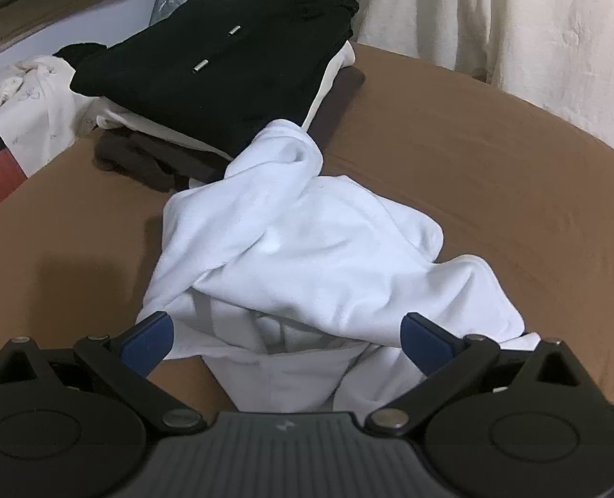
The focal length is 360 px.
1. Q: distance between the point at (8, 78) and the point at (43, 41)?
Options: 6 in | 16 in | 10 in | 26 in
10 in
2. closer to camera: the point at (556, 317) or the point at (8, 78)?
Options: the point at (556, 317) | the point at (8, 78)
the point at (556, 317)
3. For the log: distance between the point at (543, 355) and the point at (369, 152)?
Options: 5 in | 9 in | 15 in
15 in
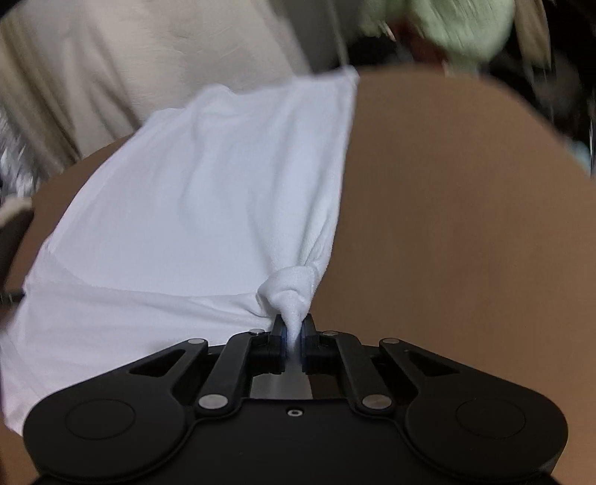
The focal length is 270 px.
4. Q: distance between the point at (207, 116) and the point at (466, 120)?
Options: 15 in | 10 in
15 in
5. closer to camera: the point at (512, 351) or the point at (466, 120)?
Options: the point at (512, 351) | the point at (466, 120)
the point at (512, 351)
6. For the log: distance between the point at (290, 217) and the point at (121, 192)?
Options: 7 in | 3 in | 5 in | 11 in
11 in
